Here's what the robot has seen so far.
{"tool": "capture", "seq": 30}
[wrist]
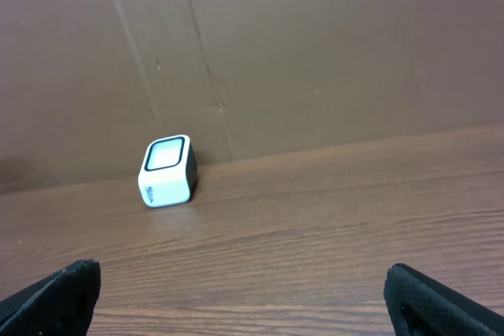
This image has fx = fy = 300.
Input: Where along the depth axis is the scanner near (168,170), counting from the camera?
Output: Around 20.8 inches.
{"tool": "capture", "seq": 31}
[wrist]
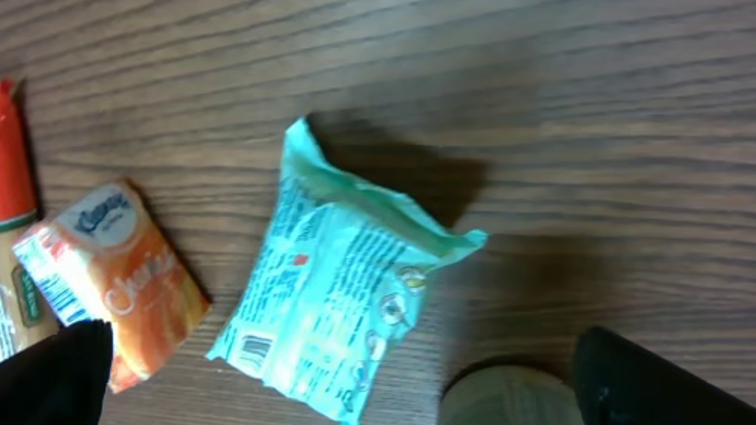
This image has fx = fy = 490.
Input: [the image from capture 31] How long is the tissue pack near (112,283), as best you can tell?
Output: Maybe 2.8 inches.
